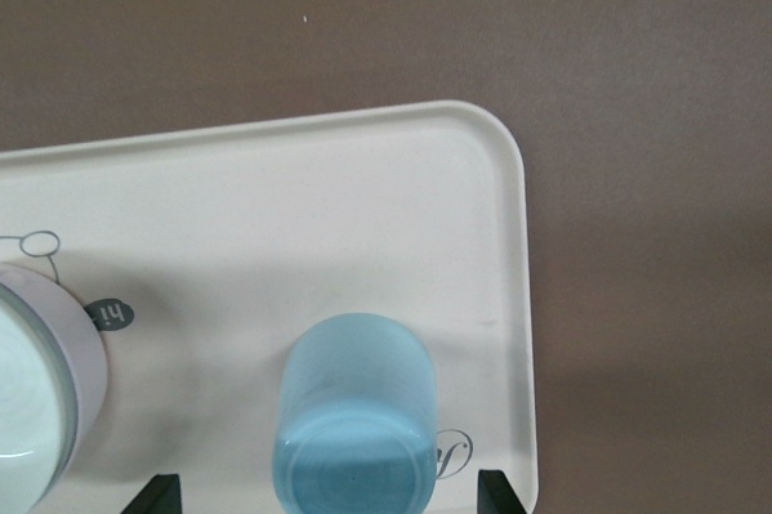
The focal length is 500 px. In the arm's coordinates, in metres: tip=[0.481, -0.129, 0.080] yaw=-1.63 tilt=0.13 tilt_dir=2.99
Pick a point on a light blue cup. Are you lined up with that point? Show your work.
Light blue cup: pixel (355, 451)
Spot straight below the gripper: (332, 481)
Offset right in the picture ≈ 0.007 m
Offset up in the picture ≈ 0.011 m
Picture right, in the arm's axes = (cos(yaw), sin(yaw)) = (cos(-1.63), sin(-1.63)) = (-0.059, -0.998)
Picture up, in the arm's axes = (-sin(yaw), cos(yaw)) = (0.998, -0.059)
Move = offset right × picture right + offset up × picture up = 0.007 × (-0.059, -0.998) + 0.011 × (0.998, -0.059) = (0.011, -0.008) m
New position = tip + move = (0.481, -0.129) + (0.011, -0.008) = (0.492, -0.137) m
Length of the move = √(0.011² + (-0.008)²) = 0.014 m
Lined up (within 0.02 m)? 0.014 < 0.02, so yes
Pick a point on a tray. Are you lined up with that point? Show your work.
Tray: pixel (206, 245)
Spot straight below the gripper: (332, 481)
Offset right in the picture ≈ -0.062 m
Offset up in the picture ≈ 0.069 m
Picture right, in the arm's axes = (cos(yaw), sin(yaw)) = (cos(-1.63), sin(-1.63)) = (-0.059, -0.998)
Picture up, in the arm's axes = (-sin(yaw), cos(yaw)) = (0.998, -0.059)
Move = offset right × picture right + offset up × picture up = -0.062 × (-0.059, -0.998) + 0.069 × (0.998, -0.059) = (0.073, 0.058) m
New position = tip + move = (0.481, -0.129) + (0.073, 0.058) = (0.554, -0.071) m
Length of the move = √(0.073² + 0.058²) = 0.093 m
Lined up (within 0.02 m)? 0.093 ≥ 0.02, so no
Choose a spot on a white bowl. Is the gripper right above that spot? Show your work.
White bowl: pixel (26, 351)
Spot straight below the gripper: (332, 481)
Offset right in the picture ≈ -0.114 m
Offset up in the picture ≈ 0.037 m
Picture right, in the arm's axes = (cos(yaw), sin(yaw)) = (cos(-1.63), sin(-1.63)) = (-0.059, -0.998)
Picture up, in the arm's axes = (-sin(yaw), cos(yaw)) = (0.998, -0.059)
Move = offset right × picture right + offset up × picture up = -0.114 × (-0.059, -0.998) + 0.037 × (0.998, -0.059) = (0.044, 0.112) m
New position = tip + move = (0.481, -0.129) + (0.044, 0.112) = (0.525, -0.017) m
Length of the move = √(0.044² + 0.112²) = 0.120 m
Lined up (within 0.02 m)? 0.120 ≥ 0.02, so no
